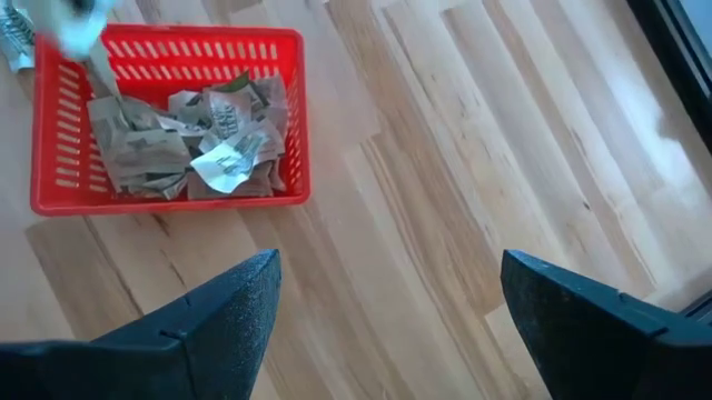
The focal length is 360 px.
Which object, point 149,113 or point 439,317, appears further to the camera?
point 439,317

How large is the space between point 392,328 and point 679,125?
32.8 cm

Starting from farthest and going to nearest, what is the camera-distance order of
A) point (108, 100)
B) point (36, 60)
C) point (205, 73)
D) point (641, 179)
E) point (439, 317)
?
point (641, 179)
point (439, 317)
point (205, 73)
point (108, 100)
point (36, 60)

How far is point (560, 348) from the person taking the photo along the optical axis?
8.0cm

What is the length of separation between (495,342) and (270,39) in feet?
0.91

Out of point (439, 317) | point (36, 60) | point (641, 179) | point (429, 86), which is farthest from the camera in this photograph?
point (641, 179)

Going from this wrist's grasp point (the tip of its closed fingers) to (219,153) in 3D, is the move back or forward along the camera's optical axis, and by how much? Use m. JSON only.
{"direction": "forward", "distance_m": 0.124}

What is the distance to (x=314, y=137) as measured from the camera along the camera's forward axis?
0.28 meters

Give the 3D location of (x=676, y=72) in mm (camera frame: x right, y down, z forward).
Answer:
(293, -120, 334)

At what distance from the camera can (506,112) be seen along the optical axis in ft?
1.02

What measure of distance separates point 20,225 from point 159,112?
119 mm

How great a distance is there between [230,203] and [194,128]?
0.07 meters

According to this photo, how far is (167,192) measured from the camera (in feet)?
0.75

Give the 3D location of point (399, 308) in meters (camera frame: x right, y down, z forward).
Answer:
(0.029, 0.082, 0.277)

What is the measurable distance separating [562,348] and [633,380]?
0.72 inches

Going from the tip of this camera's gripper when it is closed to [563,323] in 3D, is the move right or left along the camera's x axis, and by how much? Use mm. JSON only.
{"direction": "right", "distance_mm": 34}

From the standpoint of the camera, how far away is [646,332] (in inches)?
2.37

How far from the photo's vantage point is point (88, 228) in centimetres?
25.0

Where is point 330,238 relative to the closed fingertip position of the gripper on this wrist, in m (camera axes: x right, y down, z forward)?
(-0.034, 0.010, 0.166)

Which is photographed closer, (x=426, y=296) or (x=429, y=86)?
(x=426, y=296)

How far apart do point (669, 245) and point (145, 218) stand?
1.427 feet

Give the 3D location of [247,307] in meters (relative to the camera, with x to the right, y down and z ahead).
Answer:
(-0.026, 0.024, 0.082)

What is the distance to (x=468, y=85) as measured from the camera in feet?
1.01

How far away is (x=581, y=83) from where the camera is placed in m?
0.33

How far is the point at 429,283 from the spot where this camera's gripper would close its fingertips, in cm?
18.5

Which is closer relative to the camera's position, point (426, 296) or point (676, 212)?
point (426, 296)

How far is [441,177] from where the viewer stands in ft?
0.97
